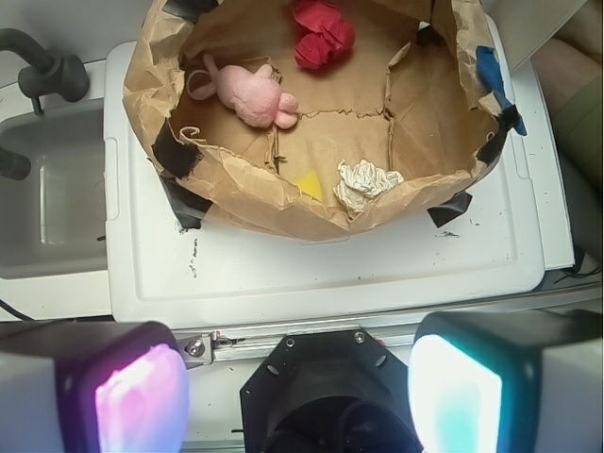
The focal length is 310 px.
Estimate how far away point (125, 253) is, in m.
0.299
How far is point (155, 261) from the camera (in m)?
0.300
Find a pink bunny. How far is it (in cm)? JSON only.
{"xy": [257, 98], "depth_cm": 26.3}
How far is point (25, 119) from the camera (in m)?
0.337
